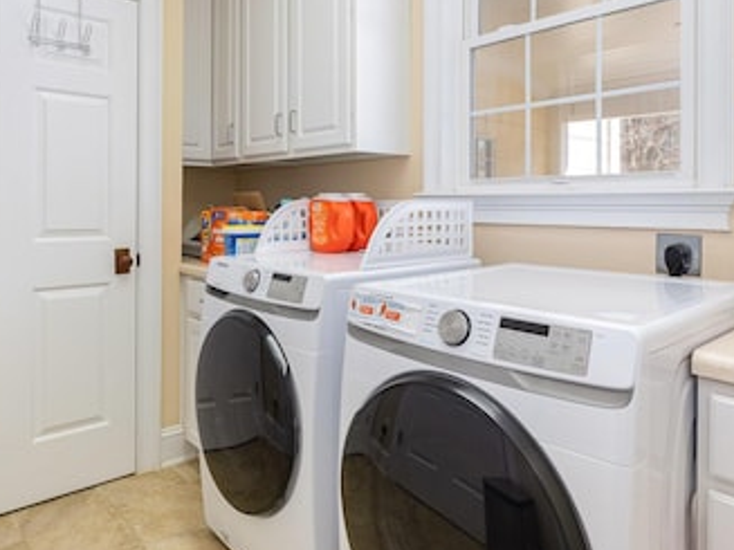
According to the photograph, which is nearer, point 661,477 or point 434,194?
point 661,477

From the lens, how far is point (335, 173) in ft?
9.02

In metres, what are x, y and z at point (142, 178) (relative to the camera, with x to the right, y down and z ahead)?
(-0.97, -0.43, 2.41)

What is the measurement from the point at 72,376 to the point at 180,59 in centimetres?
142

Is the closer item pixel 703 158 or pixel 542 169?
pixel 703 158

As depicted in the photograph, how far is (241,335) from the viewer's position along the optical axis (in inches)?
65.5

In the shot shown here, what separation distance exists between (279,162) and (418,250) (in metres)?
1.23

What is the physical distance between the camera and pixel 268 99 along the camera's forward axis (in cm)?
257

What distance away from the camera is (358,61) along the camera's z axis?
84.9 inches

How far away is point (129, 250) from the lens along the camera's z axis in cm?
241

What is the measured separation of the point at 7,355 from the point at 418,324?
1.77 meters

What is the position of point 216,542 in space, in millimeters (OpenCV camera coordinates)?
(-519, 901, 2060)

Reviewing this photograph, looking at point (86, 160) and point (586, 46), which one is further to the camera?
point (86, 160)

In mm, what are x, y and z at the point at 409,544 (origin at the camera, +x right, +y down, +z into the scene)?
(84, 528, 1204)

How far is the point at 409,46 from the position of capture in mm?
2287

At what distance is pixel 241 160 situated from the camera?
281cm

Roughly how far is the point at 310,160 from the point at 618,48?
1464 mm

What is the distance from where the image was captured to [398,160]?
242cm

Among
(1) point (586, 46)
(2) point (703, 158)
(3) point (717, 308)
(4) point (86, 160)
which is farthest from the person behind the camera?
(4) point (86, 160)

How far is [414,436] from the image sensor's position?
1156 millimetres

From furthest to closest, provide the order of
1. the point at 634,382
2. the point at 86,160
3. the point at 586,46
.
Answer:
the point at 86,160, the point at 586,46, the point at 634,382

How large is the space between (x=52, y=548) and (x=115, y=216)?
3.99 ft

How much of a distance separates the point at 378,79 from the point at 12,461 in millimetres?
2030
